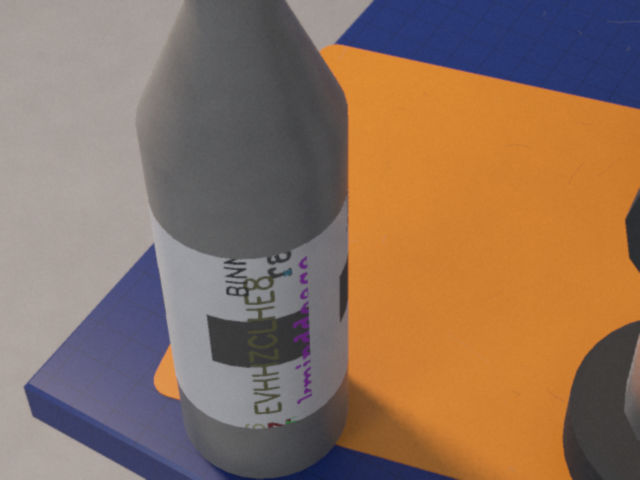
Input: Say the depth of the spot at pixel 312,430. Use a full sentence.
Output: The spot at pixel 312,430 sits 59.8 centimetres from the camera.
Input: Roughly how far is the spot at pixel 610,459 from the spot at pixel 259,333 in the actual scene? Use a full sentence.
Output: Measured point to point, the spot at pixel 610,459 and the spot at pixel 259,333 are 15.9 centimetres apart.
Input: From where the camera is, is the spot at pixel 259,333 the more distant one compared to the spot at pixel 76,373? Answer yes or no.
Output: No
